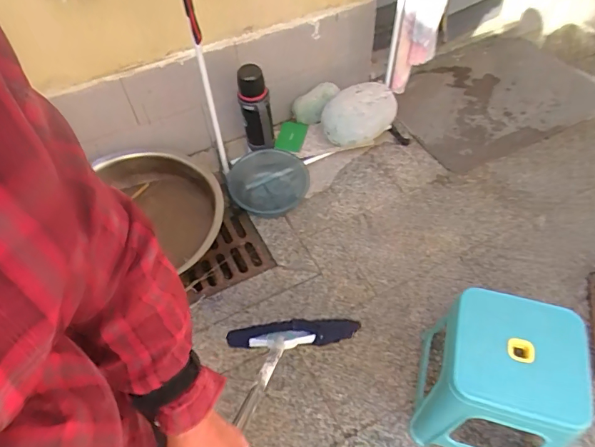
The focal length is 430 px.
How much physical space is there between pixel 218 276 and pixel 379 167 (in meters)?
0.71

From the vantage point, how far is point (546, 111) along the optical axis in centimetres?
175.2

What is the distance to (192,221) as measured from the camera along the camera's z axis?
158.8 cm

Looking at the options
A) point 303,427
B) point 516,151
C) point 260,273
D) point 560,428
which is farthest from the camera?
point 516,151

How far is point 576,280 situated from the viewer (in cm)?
131.5

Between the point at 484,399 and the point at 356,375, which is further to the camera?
the point at 356,375

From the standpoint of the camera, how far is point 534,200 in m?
1.49

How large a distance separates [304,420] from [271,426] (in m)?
0.09

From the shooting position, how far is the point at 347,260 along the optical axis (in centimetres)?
140.2

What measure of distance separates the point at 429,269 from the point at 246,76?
0.85 m

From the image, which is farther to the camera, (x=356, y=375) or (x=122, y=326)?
(x=356, y=375)

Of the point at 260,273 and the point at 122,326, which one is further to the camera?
the point at 260,273

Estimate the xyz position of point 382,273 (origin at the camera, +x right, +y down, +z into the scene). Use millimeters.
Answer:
(271, 160, 1373)

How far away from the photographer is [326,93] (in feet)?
5.34

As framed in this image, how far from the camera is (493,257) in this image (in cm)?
137.7

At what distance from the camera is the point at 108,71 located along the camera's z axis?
1.40 m

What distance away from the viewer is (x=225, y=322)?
130.1 centimetres

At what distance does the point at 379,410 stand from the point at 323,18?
1233mm

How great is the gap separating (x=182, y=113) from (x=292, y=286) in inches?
27.72

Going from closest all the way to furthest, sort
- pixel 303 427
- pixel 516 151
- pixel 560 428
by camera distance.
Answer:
pixel 560 428
pixel 303 427
pixel 516 151

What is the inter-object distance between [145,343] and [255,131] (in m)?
1.20

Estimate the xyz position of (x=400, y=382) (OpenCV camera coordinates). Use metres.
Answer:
(0.277, 0.427, 1.163)

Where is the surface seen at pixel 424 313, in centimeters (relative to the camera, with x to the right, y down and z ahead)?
(37.8, 26.6, 128.5)
